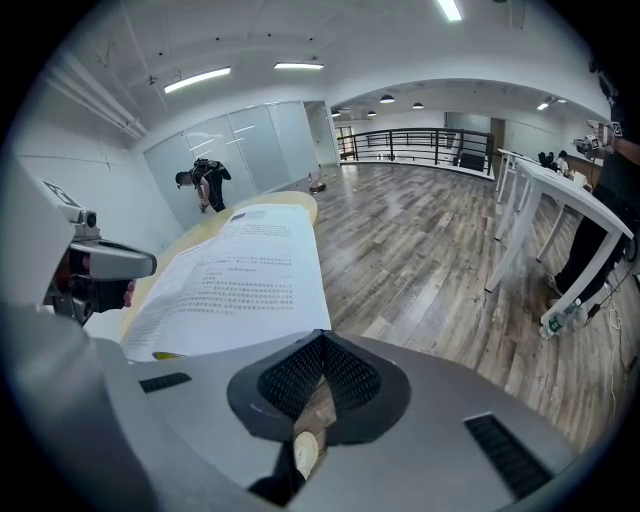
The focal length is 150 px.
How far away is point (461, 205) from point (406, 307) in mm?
1716

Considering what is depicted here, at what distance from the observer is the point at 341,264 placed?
1195 mm

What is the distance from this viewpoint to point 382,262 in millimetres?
1109

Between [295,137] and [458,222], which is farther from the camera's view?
[295,137]

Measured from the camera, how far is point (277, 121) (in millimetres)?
3178

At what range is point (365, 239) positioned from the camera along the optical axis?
136.1 centimetres

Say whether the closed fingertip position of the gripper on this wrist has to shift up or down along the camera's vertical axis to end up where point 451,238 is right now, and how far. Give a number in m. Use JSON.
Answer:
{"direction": "up", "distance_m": 0.236}

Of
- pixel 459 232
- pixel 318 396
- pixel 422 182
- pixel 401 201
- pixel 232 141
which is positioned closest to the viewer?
pixel 318 396

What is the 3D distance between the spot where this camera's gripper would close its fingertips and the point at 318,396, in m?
0.680

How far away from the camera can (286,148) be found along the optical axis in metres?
3.703

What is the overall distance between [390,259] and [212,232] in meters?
1.115

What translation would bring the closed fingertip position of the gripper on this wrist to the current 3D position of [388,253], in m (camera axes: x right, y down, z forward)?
(0.525, -0.097, 1.055)

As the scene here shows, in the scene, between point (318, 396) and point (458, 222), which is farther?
point (458, 222)

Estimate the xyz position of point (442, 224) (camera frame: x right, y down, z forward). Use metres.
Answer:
(1.188, -0.347, 1.274)

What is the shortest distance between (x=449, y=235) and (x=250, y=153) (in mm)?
4438

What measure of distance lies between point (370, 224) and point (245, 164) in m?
3.679

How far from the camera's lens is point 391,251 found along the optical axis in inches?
46.18

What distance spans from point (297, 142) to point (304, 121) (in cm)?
73.0

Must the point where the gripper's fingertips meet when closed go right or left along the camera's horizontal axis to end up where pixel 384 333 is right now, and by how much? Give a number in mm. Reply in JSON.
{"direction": "right", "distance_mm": 329}

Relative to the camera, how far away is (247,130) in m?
2.877

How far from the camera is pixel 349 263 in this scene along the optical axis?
117.9cm

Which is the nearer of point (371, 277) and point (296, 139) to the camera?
point (371, 277)

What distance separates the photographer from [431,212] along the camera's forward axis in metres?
1.474

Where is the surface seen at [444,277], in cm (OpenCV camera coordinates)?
(81.7, 12.5, 86.6)

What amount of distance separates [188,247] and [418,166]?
459.0cm

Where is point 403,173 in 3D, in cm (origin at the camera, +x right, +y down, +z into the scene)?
(172.0, -185.3, 280.5)

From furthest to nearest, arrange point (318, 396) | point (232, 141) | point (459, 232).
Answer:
point (232, 141) > point (459, 232) > point (318, 396)
